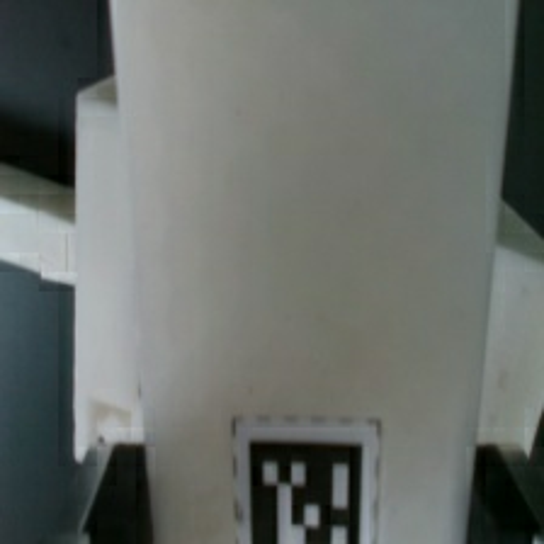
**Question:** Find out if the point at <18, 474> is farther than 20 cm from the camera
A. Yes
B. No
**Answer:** A.

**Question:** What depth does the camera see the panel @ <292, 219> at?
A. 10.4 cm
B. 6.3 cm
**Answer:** B.

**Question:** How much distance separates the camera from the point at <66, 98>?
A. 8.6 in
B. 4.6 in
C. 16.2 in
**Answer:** A.

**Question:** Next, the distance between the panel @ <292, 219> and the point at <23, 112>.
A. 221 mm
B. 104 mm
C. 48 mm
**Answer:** A.

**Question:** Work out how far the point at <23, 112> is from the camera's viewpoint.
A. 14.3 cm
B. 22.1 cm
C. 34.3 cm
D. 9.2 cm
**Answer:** B.

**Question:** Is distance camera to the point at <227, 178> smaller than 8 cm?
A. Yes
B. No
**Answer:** A.

